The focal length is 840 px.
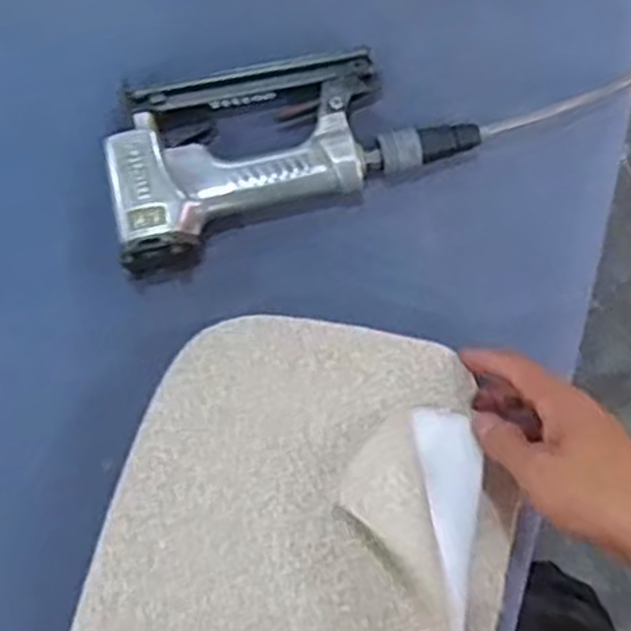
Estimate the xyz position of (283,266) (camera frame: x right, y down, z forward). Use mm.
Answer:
(-22, -34, 579)

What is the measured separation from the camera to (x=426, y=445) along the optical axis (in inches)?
20.00

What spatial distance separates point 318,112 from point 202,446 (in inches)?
9.65

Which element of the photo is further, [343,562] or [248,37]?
[248,37]

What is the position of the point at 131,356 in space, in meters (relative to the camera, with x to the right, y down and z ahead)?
(-0.127, 0.028, 0.581)

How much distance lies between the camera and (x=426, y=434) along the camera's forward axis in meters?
0.511

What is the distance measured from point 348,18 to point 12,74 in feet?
0.828

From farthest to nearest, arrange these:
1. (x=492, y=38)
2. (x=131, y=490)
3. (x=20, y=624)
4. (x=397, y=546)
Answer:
(x=492, y=38)
(x=20, y=624)
(x=131, y=490)
(x=397, y=546)

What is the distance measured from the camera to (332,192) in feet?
1.883

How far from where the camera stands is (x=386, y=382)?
0.519 meters

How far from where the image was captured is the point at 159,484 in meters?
0.492

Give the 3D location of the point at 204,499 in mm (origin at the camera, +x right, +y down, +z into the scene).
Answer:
(-64, 106, 489)

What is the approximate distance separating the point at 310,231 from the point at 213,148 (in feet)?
0.289

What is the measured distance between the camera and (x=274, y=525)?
487 mm

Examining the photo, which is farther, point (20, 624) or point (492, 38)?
point (492, 38)

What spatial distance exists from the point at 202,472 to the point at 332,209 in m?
0.208

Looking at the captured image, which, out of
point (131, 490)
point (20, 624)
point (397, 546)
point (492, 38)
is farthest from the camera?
point (492, 38)

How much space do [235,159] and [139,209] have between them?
0.247ft

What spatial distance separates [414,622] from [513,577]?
4.19 inches

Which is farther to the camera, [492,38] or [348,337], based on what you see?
[492,38]

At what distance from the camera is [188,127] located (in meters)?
0.589

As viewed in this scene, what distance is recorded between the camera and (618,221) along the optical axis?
136.8 centimetres

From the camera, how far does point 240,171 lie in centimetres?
56.5
